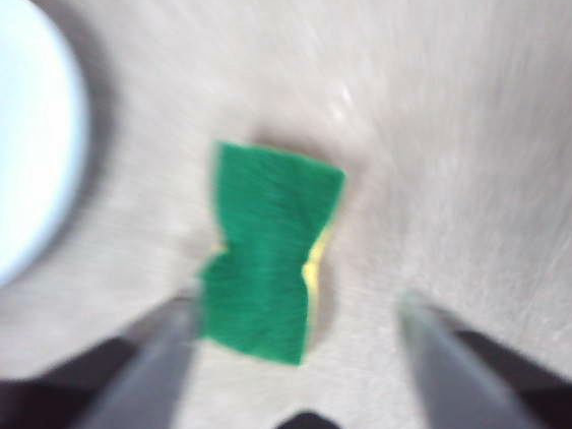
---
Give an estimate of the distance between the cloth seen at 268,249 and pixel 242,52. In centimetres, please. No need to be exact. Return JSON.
{"value_cm": 12}
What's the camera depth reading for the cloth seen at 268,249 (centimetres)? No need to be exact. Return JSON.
{"value_cm": 22}
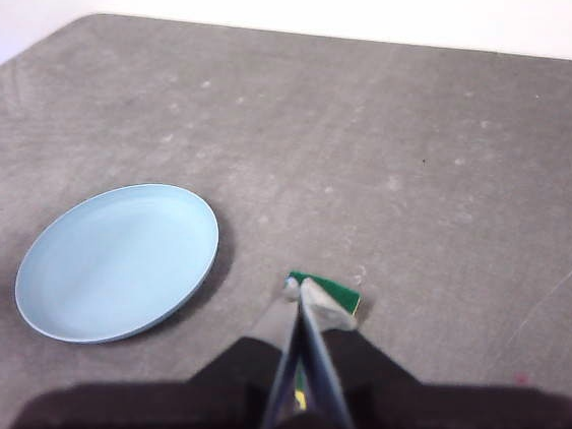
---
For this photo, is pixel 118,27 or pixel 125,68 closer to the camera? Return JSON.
{"value": "pixel 125,68"}
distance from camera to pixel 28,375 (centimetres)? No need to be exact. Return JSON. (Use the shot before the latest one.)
{"value_cm": 27}
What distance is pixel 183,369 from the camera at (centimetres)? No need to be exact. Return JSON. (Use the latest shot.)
{"value_cm": 40}
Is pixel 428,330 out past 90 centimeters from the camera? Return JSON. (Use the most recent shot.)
{"value": false}
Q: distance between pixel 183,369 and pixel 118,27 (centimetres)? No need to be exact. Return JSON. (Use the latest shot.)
{"value_cm": 78}
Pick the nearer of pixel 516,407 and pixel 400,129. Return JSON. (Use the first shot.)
{"value": "pixel 516,407"}
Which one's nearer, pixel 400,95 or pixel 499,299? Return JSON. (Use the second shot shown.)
{"value": "pixel 499,299"}
